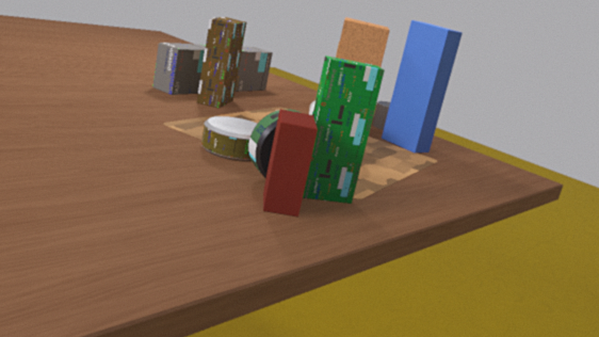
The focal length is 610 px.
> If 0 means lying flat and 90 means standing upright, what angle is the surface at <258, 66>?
approximately 90 degrees
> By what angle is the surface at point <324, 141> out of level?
approximately 90 degrees
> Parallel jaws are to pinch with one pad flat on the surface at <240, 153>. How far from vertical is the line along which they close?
approximately 89 degrees
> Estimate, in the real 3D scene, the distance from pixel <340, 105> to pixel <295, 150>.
approximately 86 mm
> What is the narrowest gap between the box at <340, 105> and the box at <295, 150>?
approximately 5 mm
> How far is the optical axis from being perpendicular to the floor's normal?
approximately 17 degrees
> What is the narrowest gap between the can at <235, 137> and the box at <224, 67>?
approximately 182 mm
